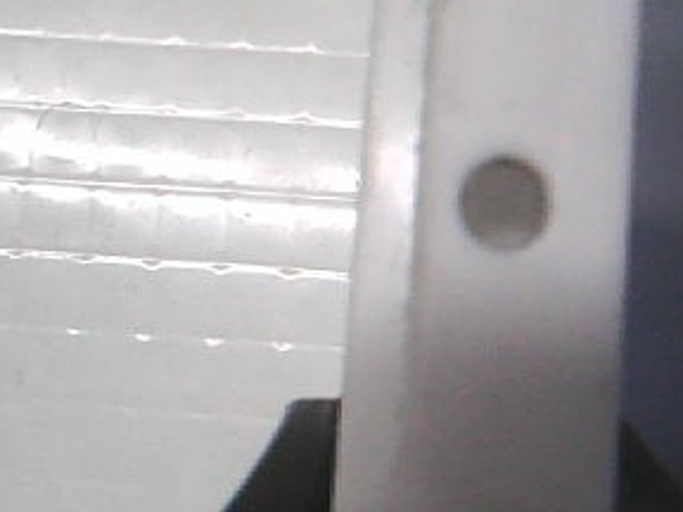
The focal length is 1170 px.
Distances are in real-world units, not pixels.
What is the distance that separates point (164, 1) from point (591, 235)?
0.239 meters

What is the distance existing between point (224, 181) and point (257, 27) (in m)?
0.040

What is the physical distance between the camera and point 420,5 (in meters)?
0.085

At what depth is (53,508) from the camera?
0.307 m

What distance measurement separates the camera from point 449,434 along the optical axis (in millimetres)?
77

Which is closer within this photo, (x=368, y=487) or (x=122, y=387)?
(x=368, y=487)

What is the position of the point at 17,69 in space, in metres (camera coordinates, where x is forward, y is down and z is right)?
(0.305, -0.047, -0.081)

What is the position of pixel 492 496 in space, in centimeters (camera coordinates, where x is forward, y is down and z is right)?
(7.6, 1.5, 1.0)

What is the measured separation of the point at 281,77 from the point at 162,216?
46 mm

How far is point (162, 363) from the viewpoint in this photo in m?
0.305

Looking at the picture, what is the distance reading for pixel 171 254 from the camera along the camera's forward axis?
30.5 cm

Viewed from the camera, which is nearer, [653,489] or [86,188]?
[653,489]

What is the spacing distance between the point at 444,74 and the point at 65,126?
23.8 cm

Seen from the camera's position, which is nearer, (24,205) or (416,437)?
(416,437)

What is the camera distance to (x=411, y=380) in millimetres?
79

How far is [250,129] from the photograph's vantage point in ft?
0.978

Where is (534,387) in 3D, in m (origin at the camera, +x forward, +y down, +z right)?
(0.077, 0.009, 0.013)

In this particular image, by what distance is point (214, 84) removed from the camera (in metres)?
0.299

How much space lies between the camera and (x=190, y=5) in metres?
0.299

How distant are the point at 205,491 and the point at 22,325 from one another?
0.206ft
